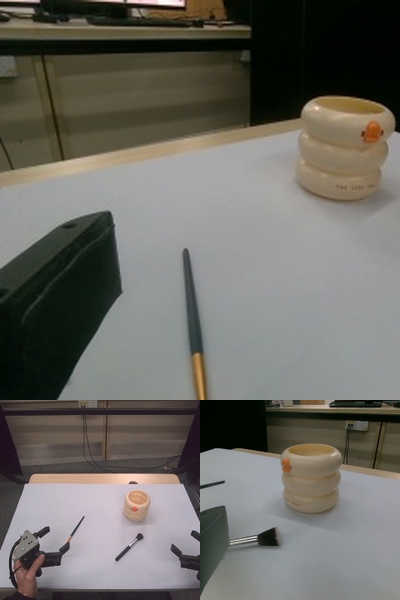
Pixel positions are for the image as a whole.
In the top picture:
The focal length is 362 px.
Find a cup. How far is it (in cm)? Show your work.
Position in the image: (347, 147)
Edges: (299, 144), (387, 152)
Size in pixels = sqrt((387 - 299)^2 + (152 - 144)^2) = 88 px
Actual size: about 9.5 cm
Distance from the camera = focal length * actual size / size in pixels = 362 * 9.5 / 88 = 39.1 cm
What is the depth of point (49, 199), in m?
0.369
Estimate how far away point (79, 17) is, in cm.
159.9
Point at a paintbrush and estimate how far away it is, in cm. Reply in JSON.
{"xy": [192, 320], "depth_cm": 23.6}
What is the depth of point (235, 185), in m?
0.425
